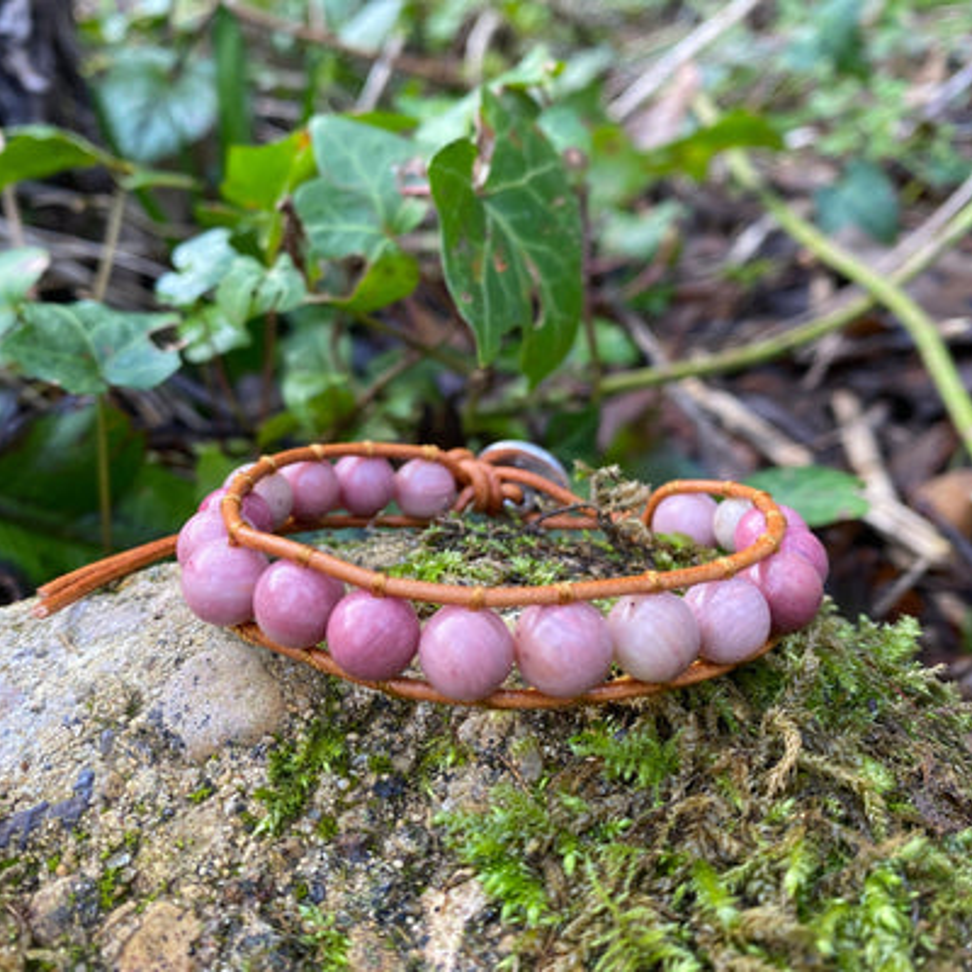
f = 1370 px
Give an estimate of the overall length of the beaded bracelet located at (462, 618). (Unit: cm) Roughly is fine.
Looks like 7 cm.

Please report the distance between the lens and the beaded bracelet located at (462, 618). (Unit: cm) Roughly is fine.
Roughly 12 cm from the viewpoint.

camera to the pink bead located at (465, 652) distance pls
(Unit: cm) Roughly is fine.
Estimated at 12 cm.

